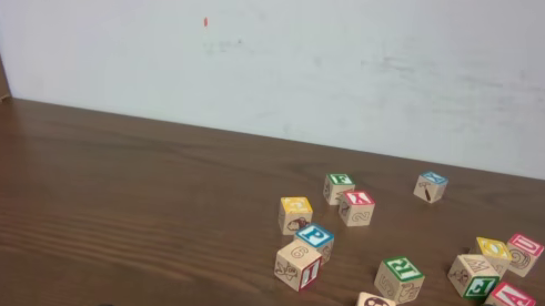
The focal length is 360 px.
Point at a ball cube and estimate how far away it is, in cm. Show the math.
Position in the image: (399, 276)
Edges: (381, 263), (416, 297)
Apparent span = sqrt((416 - 381)**2 + (297 - 263)**2) = 49 px
Real span ~ 4.5 cm
Depth = focal length * real span / apparent span = 360 * 4.5 / 49 = 33.1 cm
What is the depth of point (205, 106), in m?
0.608
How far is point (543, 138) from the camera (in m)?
0.579
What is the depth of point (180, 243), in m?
0.363
